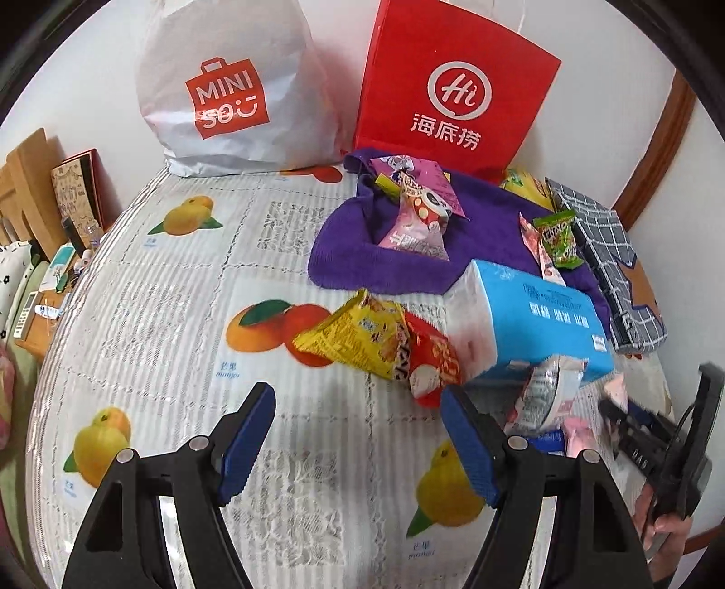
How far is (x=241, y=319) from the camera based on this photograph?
196 millimetres

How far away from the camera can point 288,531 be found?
0.12m

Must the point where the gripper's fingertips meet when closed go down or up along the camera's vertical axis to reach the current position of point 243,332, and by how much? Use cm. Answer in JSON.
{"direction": "up", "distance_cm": 2.2}

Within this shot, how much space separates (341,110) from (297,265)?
0.995ft

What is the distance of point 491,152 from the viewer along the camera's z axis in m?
0.31

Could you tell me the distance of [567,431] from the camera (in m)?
0.17

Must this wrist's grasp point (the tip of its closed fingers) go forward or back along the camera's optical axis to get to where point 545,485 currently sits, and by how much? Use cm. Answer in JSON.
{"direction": "back", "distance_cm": 7.4}

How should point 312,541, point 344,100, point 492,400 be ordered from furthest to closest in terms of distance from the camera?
1. point 344,100
2. point 492,400
3. point 312,541

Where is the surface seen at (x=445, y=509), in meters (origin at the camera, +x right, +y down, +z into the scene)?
(0.057, 0.126, 0.142)

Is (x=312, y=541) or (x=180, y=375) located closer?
(x=312, y=541)

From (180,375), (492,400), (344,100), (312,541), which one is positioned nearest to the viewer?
(312,541)

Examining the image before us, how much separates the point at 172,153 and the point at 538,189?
57.7cm

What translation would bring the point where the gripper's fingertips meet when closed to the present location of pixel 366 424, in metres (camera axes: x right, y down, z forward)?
(0.006, 0.036, 0.041)

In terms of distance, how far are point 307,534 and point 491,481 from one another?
4.79 inches

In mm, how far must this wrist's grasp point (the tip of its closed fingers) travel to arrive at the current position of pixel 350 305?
47

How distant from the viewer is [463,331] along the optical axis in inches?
7.89

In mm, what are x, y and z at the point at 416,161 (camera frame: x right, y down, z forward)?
(62, -163, 261)

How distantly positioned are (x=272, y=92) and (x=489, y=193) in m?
0.32

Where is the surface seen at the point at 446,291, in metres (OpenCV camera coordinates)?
(0.078, -0.020, 0.238)

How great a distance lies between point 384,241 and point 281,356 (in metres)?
0.13

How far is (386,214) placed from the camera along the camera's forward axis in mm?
295

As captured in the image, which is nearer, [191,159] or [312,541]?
[312,541]

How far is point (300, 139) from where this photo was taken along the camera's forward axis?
284mm

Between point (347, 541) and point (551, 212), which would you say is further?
point (551, 212)

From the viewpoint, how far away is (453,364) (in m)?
0.17

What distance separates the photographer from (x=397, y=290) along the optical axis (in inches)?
9.04

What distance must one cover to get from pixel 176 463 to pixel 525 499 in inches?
3.73
